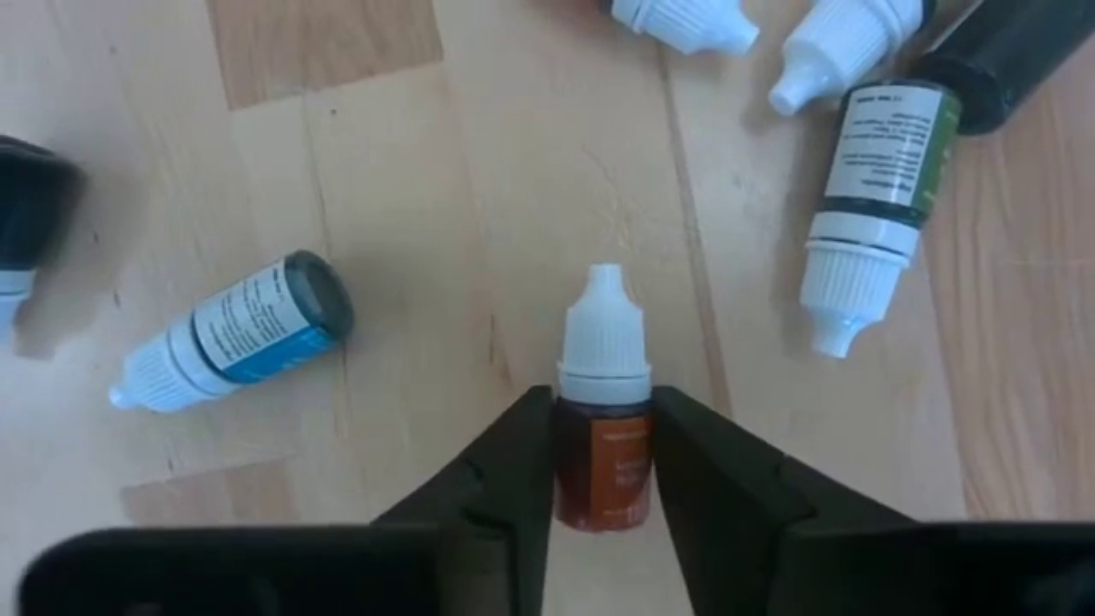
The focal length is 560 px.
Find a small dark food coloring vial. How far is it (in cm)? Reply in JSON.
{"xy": [276, 319], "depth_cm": 9.9}
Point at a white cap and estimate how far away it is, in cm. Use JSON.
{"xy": [603, 367], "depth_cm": 9.8}
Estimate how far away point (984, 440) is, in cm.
11.3
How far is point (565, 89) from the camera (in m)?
0.11
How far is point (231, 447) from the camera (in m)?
0.12
